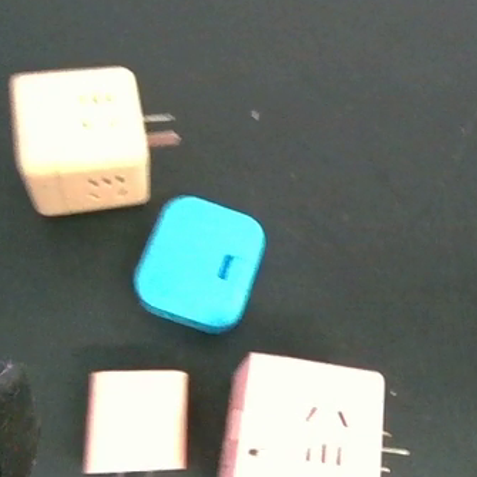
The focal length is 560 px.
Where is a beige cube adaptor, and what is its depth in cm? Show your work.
Pixel: (80, 138)
Edge pixels: (89, 69), (102, 208)
Size in pixels = √((102 - 89)² + (208 - 69)²) = 140 px
Real size ≈ 7.1 cm
Distance = focal length · real size / size in pixels = 560 · 7.1 / 140 = 28.4 cm
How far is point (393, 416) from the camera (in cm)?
29.7
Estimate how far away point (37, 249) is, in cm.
29.3
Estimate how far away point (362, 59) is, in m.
0.400
